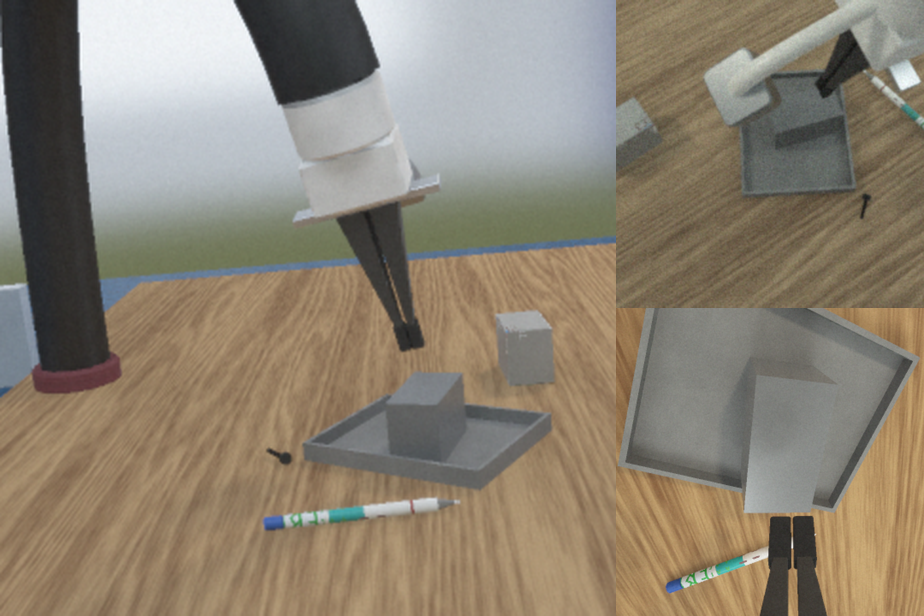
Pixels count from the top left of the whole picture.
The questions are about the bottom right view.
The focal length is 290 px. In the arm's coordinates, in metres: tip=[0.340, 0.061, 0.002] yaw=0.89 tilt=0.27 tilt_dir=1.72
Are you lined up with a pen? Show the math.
Pen: pixel (719, 569)
Where the gripper would land: (779, 478)
Offset right in the picture: about -0.045 m
Offset up in the picture: about -0.108 m
Picture right, in the arm's axes = (cos(yaw), sin(yaw)) = (cos(0.89), sin(0.89)) = (0.629, 0.777)
Picture up, in the arm's axes = (-sin(yaw), cos(yaw)) = (-0.777, 0.629)
Move = offset right * picture right + offset up * picture up = -0.045 * (0.629, 0.777) + (-0.108) * (-0.777, 0.629) = (0.056, -0.103) m
Goal = tip + move = (0.340, 0.061) + (0.056, -0.103) = (0.396, -0.042) m
Length of the move = sqrt(0.056^2 + (-0.103)^2) = 0.117 m
Lined up (within 0.02 m)? 0.117 >= 0.02, so no
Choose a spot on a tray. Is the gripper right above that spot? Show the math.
Tray: pixel (712, 385)
Where the gripper would land: (779, 478)
Offset right in the picture: about -0.031 m
Offset up in the picture: about 0.039 m
Picture right, in the arm's axes = (cos(yaw), sin(yaw)) = (cos(0.89), sin(0.89)) = (0.629, 0.777)
Picture up, in the arm's axes = (-sin(yaw), cos(yaw)) = (-0.777, 0.629)
Move = offset right * picture right + offset up * picture up = -0.031 * (0.629, 0.777) + 0.039 * (-0.777, 0.629) = (-0.050, 0.000) m
Goal = tip + move = (0.340, 0.061) + (-0.050, 0.000) = (0.290, 0.061) m
Length of the move = sqrt((-0.050)^2 + 0.000^2) = 0.050 m
Lined up (within 0.02 m)? 0.050 >= 0.02, so no
